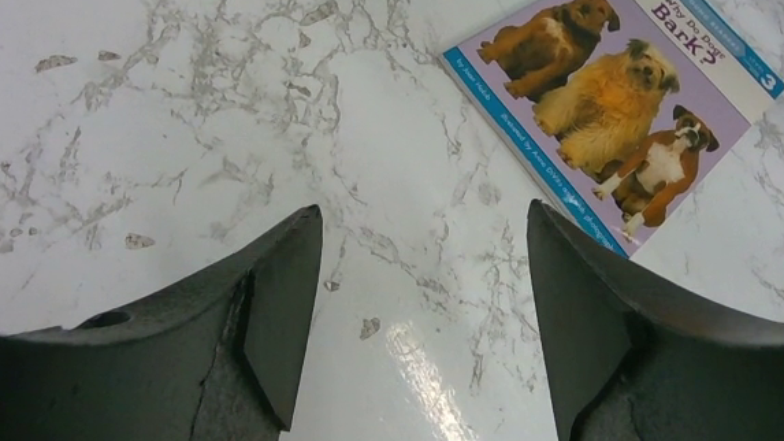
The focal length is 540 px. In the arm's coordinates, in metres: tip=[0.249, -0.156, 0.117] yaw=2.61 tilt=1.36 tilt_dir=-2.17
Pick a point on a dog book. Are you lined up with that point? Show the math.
Dog book: pixel (617, 84)
Going straight down, the gripper lands at: (352, 296)
Gap right in the image ≈ 0.159 m
Gap up in the image ≈ 0.141 m
Image right, in the arm's axes = (cos(yaw), sin(yaw)) = (cos(2.61), sin(2.61)) = (-0.862, 0.507)
Image up, in the arm's axes = (-sin(yaw), cos(yaw)) = (-0.507, -0.862)
Move = gap right × image right + gap up × image up = 0.159 × (-0.862, 0.507) + 0.141 × (-0.507, -0.862) = (-0.209, -0.041) m
New position = tip + move = (0.249, -0.156) + (-0.209, -0.041) = (0.040, -0.197) m
Distance to move = √((-0.209)² + (-0.041)²) = 0.213 m
Lined up (within 0.02 m)? 0.213 ≥ 0.02, so no
